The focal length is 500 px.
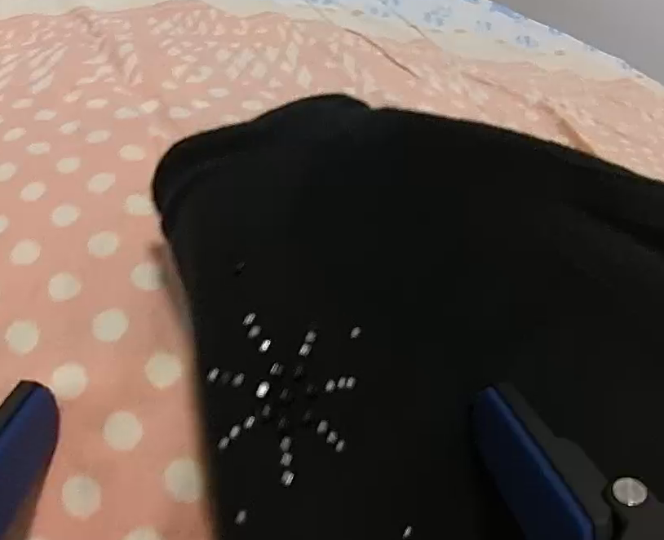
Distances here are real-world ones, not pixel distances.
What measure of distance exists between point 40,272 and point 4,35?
23.2cm

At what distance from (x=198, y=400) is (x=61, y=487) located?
1.62 inches

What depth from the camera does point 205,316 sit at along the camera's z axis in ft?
0.432

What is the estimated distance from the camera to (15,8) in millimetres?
284

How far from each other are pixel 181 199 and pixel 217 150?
23 millimetres

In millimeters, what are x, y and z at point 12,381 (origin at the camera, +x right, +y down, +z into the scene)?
(-80, 30, 107)

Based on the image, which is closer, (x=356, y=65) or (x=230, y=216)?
(x=230, y=216)

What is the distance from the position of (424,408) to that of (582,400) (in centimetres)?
5.6

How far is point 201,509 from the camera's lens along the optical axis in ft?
0.337

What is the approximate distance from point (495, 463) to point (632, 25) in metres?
1.651

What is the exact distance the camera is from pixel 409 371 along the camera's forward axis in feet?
0.441

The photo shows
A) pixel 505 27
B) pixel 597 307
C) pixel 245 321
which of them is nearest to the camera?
pixel 245 321

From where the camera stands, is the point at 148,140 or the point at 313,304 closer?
the point at 313,304

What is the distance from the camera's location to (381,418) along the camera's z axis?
0.126 m

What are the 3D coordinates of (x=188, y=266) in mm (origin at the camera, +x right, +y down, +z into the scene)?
(-41, -1, 140)

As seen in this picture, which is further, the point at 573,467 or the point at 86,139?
the point at 86,139

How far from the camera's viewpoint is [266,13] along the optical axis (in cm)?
36.5

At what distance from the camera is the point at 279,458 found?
0.116m

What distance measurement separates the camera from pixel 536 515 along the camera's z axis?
8.9 centimetres

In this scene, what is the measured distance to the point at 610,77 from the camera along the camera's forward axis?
0.532 m

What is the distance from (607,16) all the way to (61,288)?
1.745 meters

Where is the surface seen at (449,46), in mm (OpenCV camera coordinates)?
(121, -215, 448)

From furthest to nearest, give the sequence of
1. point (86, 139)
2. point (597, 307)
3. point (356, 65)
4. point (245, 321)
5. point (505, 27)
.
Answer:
point (505, 27), point (356, 65), point (86, 139), point (597, 307), point (245, 321)
